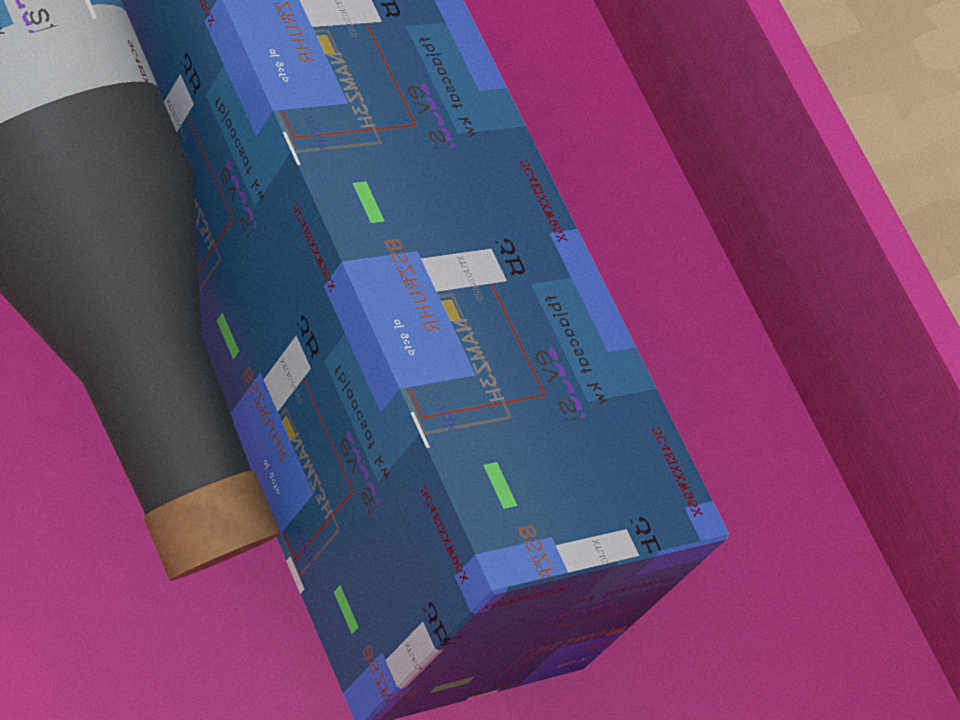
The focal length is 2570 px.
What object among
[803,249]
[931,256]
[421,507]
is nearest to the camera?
[421,507]

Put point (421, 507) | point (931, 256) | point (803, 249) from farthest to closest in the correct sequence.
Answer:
1. point (931, 256)
2. point (803, 249)
3. point (421, 507)

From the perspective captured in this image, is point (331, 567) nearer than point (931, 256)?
Yes

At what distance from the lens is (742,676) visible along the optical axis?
0.670 meters

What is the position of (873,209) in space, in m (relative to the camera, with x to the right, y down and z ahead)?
(0.091, -0.035, 0.593)

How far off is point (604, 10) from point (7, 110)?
0.650 ft

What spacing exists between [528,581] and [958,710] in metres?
0.148

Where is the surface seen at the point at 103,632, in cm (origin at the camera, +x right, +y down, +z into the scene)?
(-9.9, 7.2, 67.4)

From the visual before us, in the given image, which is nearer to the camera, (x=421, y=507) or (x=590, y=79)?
(x=421, y=507)

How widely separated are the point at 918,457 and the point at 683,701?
0.096m

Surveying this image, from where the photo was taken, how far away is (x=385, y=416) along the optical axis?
0.600 metres

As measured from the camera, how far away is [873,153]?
732mm

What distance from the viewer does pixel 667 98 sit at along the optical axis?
0.713m

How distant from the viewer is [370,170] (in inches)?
24.65

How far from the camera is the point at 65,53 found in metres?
0.623

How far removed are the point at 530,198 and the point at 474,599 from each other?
0.379 ft

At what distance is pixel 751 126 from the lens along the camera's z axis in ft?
2.128

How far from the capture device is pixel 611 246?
71.8cm

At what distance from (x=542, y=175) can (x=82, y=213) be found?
11.7 cm

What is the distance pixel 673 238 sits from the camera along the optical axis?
0.719 metres

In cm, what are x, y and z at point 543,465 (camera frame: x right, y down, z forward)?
(1.5, 2.5, 60.1)

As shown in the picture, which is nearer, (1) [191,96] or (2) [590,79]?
(1) [191,96]

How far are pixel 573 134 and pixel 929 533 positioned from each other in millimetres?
167
